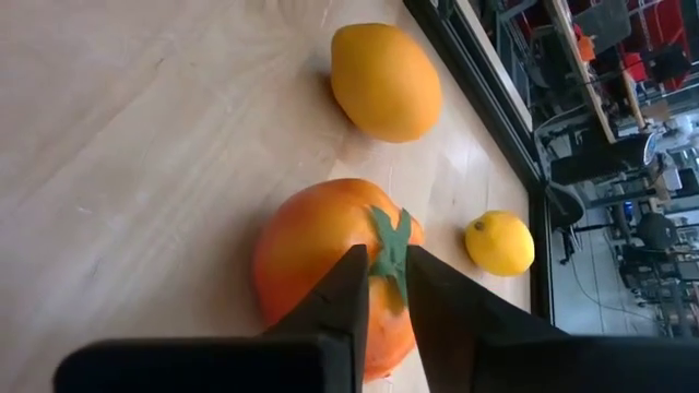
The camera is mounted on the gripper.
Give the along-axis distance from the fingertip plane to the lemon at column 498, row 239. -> That'd be 15.4 centimetres.
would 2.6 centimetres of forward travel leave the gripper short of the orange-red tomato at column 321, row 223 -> no
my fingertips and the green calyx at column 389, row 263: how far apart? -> It's 1.2 centimetres.
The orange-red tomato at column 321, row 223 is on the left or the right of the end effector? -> I'm going with left.
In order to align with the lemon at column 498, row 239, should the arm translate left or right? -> From what I can see, right.
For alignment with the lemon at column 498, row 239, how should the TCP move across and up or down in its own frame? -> Shift 10.4 centimetres right and 7.3 centimetres down.
